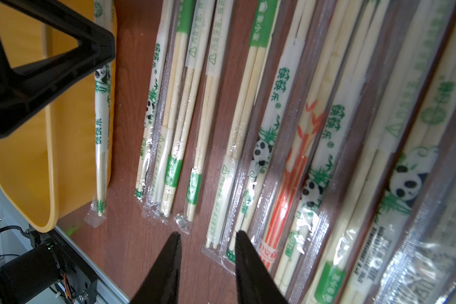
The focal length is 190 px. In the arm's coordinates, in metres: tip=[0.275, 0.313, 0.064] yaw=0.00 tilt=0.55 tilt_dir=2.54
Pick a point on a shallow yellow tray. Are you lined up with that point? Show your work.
Shallow yellow tray: at (27, 156)
Going straight down, the gripper lands at: (243, 203)
Gap right in the image ≈ -0.285 m
Gap up in the image ≈ 0.006 m
Image right, in the arm's axes = (cos(yaw), sin(yaw)) = (cos(0.00), sin(0.00)) = (1.000, 0.000)
Image up, in the arm's axes = (-sin(yaw), cos(yaw)) = (0.000, 1.000)
Move = gap right × image right + gap up × image up = -0.285 × (1.000, 0.000) + 0.006 × (0.000, 1.000) = (-0.285, 0.006) m
New position = tip + move = (0.275, 0.313) + (-0.285, 0.006) = (-0.010, 0.319) m
Length of the move = √((-0.285)² + 0.006²) = 0.285 m
Lined up (within 0.02 m)? 0.285 ≥ 0.02, so no
